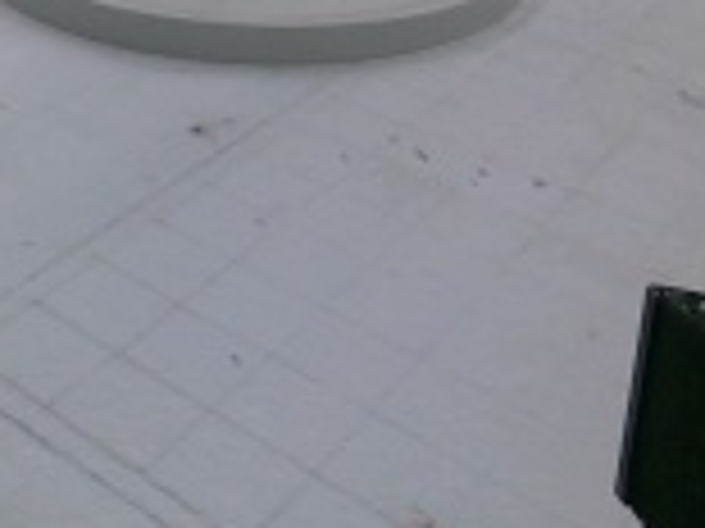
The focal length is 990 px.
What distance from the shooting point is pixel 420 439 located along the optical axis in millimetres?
186

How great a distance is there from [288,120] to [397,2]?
2.72 inches

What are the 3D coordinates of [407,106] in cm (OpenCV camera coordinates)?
(1.4, -4.4, 28.7)

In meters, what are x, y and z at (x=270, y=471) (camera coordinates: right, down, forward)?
(-0.015, 0.037, 0.175)

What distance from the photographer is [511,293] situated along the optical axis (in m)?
0.225

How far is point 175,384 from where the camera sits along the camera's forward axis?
0.188 m

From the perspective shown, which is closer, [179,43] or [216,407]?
[216,407]

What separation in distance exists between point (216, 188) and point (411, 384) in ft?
0.252

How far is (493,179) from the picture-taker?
10.30 inches

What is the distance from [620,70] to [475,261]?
0.388 feet

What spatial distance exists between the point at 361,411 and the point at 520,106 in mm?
135

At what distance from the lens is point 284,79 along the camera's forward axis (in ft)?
0.959

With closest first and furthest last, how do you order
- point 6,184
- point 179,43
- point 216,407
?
point 216,407, point 6,184, point 179,43

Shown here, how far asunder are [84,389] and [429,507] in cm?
6.7

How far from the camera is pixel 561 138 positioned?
28.3 centimetres

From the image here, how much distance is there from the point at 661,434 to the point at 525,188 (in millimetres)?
157

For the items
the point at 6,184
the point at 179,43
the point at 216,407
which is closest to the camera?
the point at 216,407

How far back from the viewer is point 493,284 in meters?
0.227

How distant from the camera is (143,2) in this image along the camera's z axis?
0.299 meters

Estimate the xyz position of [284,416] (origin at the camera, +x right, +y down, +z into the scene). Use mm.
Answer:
(-13, 29, 186)

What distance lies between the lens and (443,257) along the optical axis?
9.17 inches
